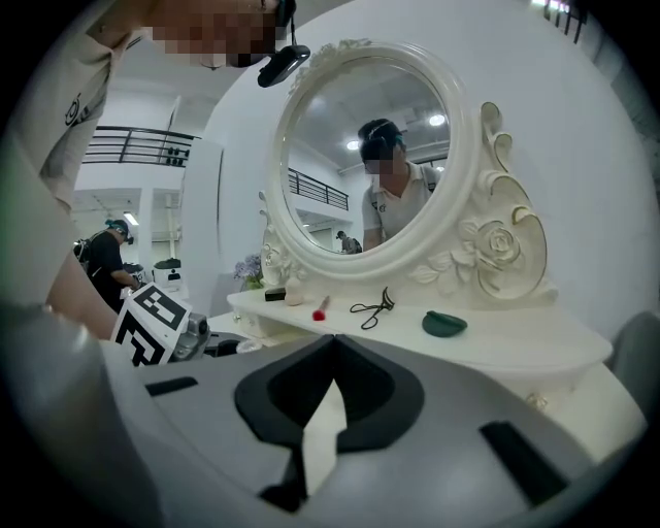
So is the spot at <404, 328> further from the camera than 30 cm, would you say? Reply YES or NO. NO
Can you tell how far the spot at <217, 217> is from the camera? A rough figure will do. approx. 92 cm
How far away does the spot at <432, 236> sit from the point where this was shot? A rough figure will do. approx. 20 cm
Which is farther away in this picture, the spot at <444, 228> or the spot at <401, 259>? the spot at <401, 259>
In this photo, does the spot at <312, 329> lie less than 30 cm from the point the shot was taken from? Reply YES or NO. YES
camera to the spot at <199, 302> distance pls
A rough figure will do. approx. 81 cm
